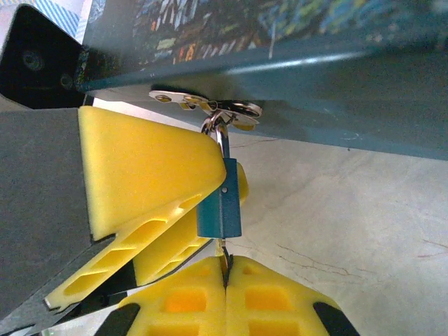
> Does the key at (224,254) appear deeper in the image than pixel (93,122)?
yes
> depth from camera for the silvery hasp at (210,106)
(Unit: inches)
3.2 inches
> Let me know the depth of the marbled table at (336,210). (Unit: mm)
104 millimeters
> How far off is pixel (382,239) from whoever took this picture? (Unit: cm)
9.1 centimeters
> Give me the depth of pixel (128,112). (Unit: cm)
26.8 centimeters
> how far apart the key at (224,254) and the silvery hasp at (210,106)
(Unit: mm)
47 millimeters
